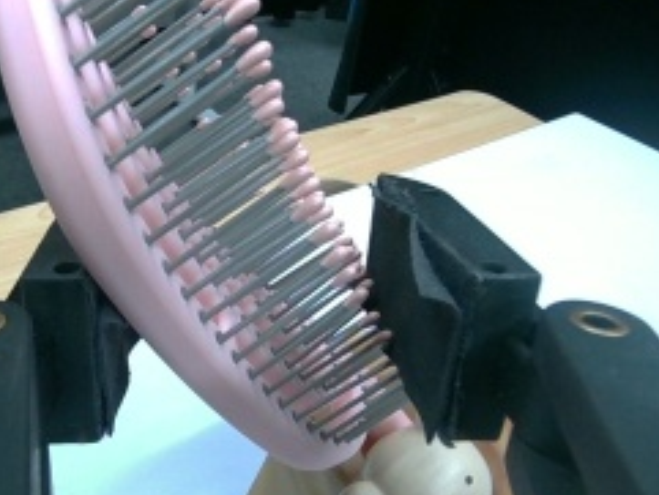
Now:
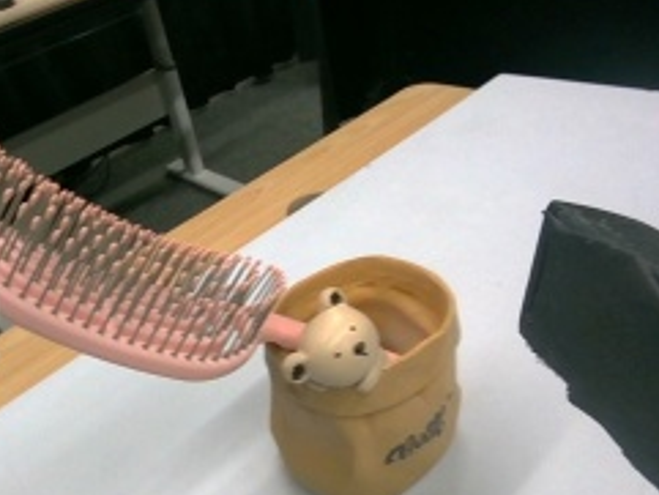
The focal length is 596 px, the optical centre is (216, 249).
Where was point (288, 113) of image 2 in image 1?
[296, 66]
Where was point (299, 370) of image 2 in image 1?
out of view
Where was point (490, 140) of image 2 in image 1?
[557, 188]
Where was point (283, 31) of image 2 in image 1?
out of view
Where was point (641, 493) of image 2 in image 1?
out of view
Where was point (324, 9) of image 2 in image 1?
out of view
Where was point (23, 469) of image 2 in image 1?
out of view
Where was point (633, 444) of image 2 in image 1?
on the gripper
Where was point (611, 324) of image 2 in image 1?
on the gripper
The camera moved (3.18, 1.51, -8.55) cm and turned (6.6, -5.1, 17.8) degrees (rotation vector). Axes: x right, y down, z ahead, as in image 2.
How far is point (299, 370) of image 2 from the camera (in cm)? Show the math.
Match in image 1: out of view, so can't triangulate
Estimated depth ≈ 20.1 cm
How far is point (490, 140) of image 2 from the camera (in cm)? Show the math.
Match in image 1: (557, 188)
Lens distortion: small
Without the rotation = (557, 188) rotated by (-6.6, 5.1, -17.8) degrees = (598, 141)
Parallax in x = 598 - 490 = 108 px
Pixels from centre = 598 - 216 = 382 px
Depth = (focal length * move right - pixels from centre * move ahead) / parallax = (596 * 3.18 - 382 * (-8.55)) / 108 = (1895.28 - (-3266.1)) / 108 = 5161.38 / 108 = 47.8 cm
